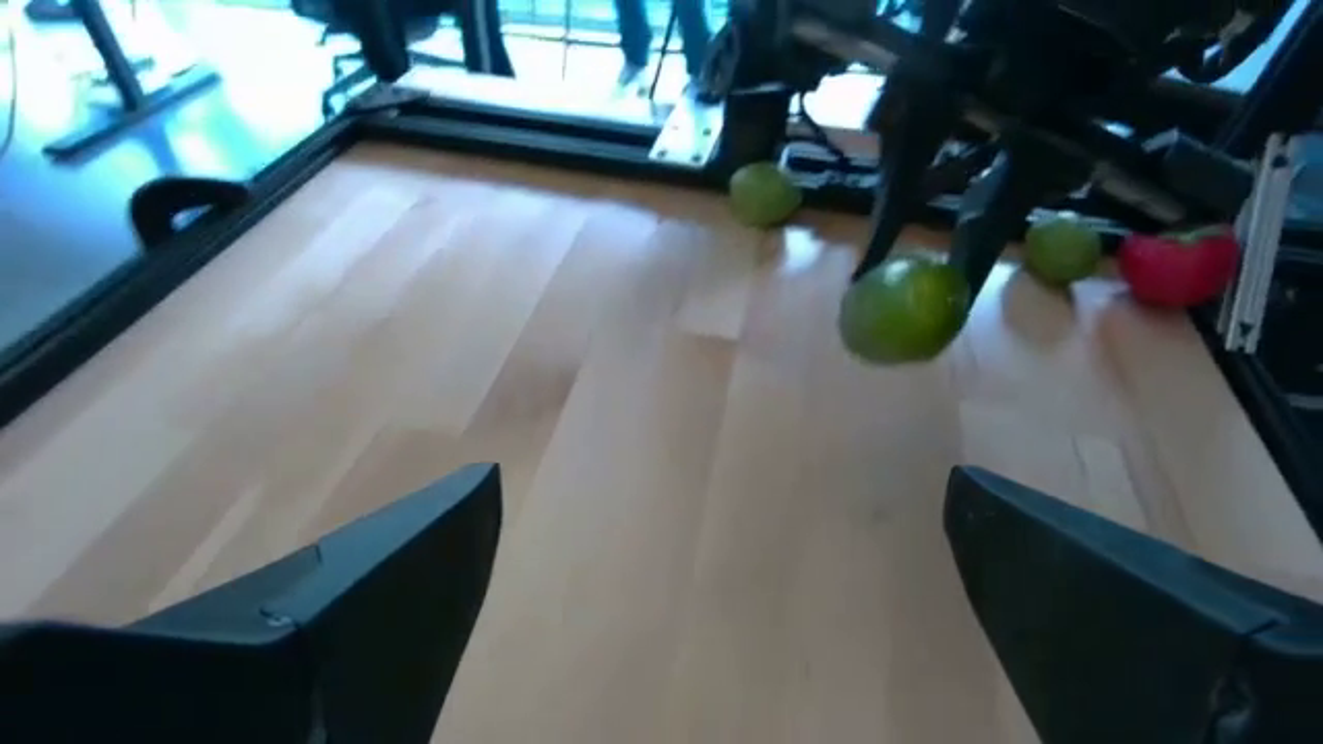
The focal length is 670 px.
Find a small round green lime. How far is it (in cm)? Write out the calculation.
Pixel: (1063, 244)
Edge pixels: (1062, 213), (1062, 286)
Size in the image = 286 - 213 = 73 px
Actual size ≈ 5.5 cm
Distance from the camera = focal length · actual size / size in the image = 670 · 5.5 / 73 = 50.5 cm
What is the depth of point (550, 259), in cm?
51.1
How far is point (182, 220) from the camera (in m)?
0.50
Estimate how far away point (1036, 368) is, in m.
0.45
